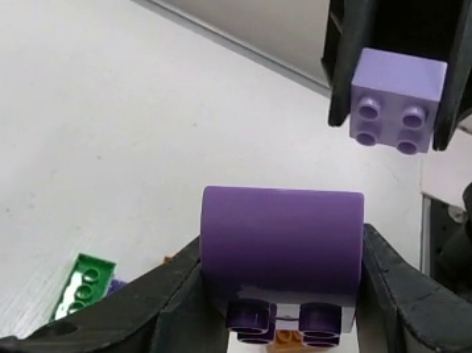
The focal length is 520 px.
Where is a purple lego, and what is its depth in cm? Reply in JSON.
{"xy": [396, 88], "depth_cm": 17.5}
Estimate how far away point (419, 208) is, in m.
0.683
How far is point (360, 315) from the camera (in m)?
0.111
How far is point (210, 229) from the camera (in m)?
0.098
